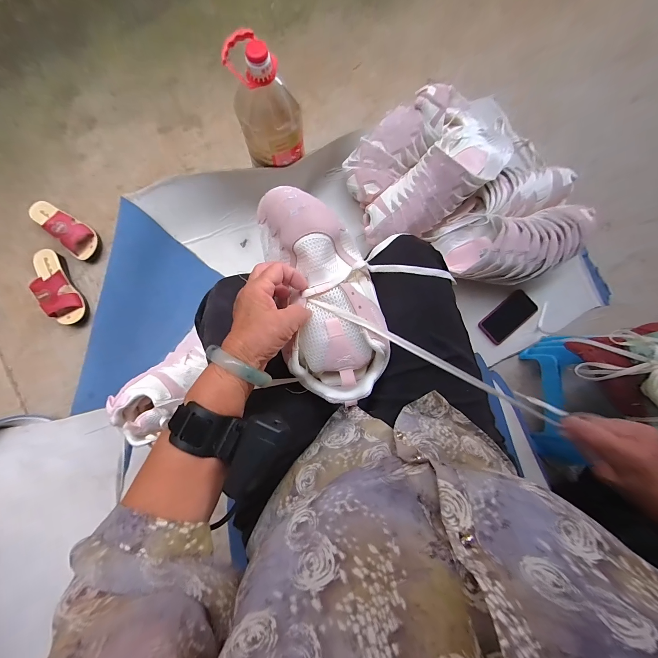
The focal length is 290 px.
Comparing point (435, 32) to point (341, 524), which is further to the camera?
point (435, 32)

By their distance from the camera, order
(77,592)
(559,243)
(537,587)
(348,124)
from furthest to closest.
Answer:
1. (348,124)
2. (559,243)
3. (77,592)
4. (537,587)

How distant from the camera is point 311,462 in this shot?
1.027 feet

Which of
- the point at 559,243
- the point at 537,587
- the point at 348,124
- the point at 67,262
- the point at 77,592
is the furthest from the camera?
the point at 348,124

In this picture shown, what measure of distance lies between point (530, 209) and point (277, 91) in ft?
2.332

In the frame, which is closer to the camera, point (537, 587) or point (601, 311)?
point (537, 587)

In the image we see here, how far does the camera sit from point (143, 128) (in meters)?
0.893

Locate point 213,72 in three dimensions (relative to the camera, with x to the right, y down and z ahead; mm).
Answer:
(-367, -812, 905)

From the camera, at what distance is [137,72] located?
91.2cm

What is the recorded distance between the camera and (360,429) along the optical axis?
32.4 centimetres

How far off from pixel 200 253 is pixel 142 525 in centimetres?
78.5

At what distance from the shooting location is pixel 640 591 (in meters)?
0.165

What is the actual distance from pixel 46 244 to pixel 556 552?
1.215 m

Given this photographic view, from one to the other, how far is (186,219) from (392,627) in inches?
36.69

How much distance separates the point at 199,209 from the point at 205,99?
0.389m

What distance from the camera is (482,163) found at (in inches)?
29.96

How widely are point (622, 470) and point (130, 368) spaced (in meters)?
0.950

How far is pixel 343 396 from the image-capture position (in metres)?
0.337

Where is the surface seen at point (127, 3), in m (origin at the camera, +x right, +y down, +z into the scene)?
(-0.701, -1.130, 0.993)

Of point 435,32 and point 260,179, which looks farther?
point 435,32

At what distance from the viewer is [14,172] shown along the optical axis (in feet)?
2.840

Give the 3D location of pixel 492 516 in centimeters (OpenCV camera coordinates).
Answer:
(11.2, 12.9, 19.6)

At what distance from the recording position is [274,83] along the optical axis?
0.588 meters
